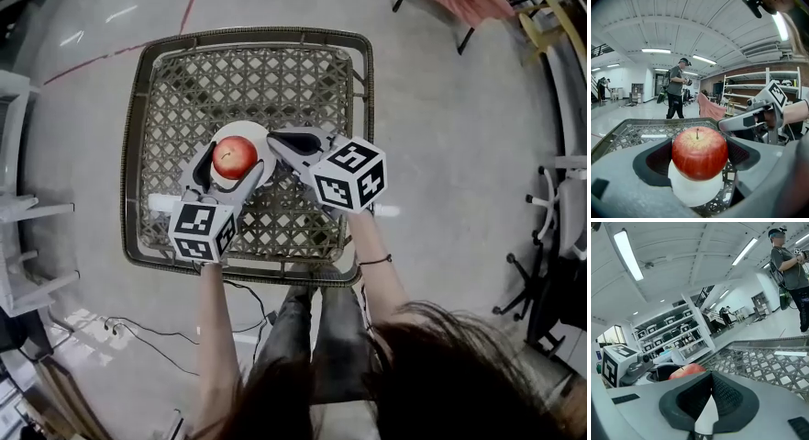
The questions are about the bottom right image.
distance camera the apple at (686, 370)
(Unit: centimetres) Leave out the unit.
14.5
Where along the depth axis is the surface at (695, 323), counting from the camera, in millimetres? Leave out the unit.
2942
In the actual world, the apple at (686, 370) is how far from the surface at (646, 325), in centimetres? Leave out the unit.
304.8
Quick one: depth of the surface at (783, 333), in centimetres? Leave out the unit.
127.4
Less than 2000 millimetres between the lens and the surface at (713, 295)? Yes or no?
No
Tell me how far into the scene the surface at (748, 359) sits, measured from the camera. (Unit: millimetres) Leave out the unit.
289
